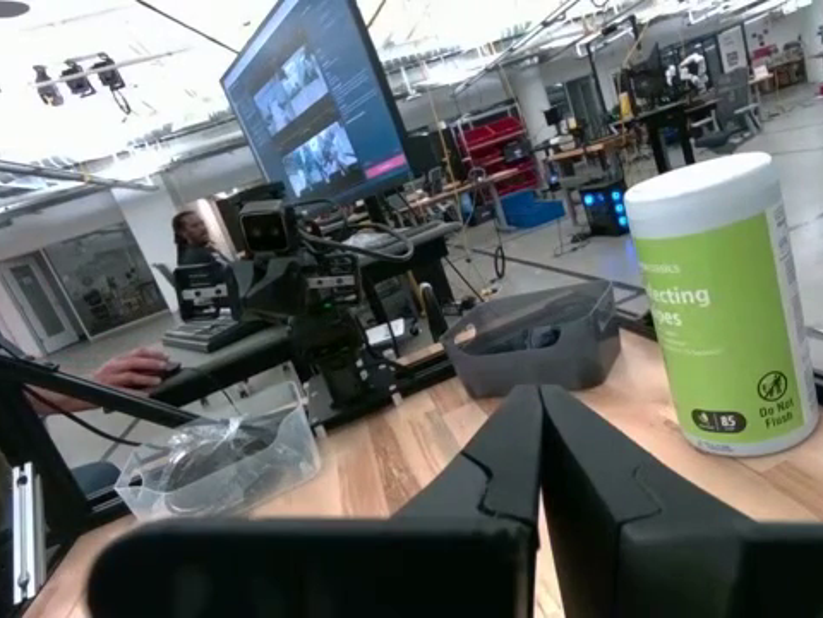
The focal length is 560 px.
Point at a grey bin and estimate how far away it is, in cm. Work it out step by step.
Position in the image: (537, 337)
Edges: (451, 359), (617, 329)
Size in pixels = √((617 − 451)² + (359 − 329)²) = 169 px
Real size ≈ 20.3 cm
Depth = focal length × real size / size in pixels = 560 × 20.3 / 169 = 67.3 cm
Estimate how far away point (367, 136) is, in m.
1.100
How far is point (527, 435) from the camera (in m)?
0.081
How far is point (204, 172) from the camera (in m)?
4.939
